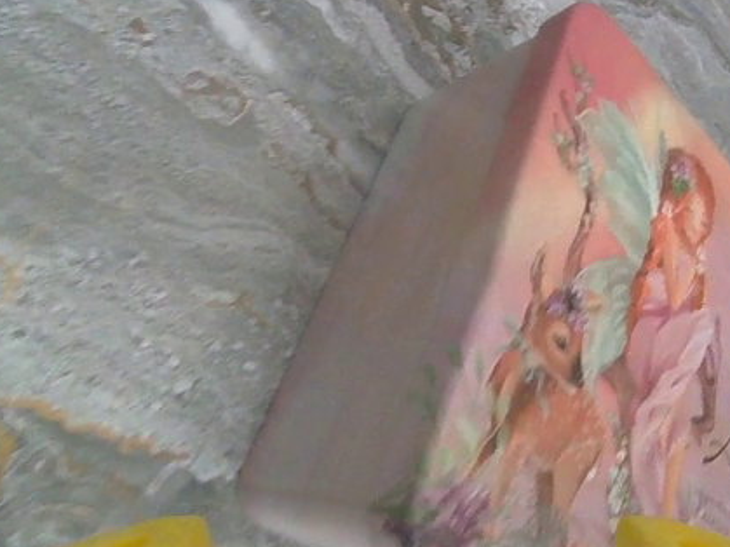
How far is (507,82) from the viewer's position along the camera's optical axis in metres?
0.211

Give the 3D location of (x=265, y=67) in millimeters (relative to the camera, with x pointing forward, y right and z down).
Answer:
(239, -34, -71)

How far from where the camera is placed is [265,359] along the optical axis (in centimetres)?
22.2

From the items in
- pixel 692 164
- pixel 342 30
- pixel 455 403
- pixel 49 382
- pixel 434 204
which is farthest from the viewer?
pixel 342 30

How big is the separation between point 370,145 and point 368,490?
14.6 centimetres

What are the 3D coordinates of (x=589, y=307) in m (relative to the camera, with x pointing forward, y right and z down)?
(0.189, 0.063, 0.010)

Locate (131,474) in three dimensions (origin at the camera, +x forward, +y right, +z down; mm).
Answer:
(192, -65, 56)

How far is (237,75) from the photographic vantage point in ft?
0.759

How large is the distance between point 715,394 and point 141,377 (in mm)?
184

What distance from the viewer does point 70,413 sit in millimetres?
185

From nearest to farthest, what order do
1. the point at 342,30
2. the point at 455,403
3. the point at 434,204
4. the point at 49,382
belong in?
the point at 455,403, the point at 49,382, the point at 434,204, the point at 342,30

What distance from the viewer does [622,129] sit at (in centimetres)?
21.2

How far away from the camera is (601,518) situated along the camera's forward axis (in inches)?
7.01

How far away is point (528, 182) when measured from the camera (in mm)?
180

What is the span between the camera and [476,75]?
233 mm

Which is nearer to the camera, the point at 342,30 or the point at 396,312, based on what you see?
the point at 396,312

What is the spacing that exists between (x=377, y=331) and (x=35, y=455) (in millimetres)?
95

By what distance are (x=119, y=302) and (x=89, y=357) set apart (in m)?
0.018

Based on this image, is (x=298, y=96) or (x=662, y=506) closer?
(x=662, y=506)

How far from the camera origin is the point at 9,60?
190 mm

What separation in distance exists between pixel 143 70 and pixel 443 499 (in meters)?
0.154

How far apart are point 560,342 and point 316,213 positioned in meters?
0.101

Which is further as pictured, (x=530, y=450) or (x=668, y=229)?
(x=668, y=229)
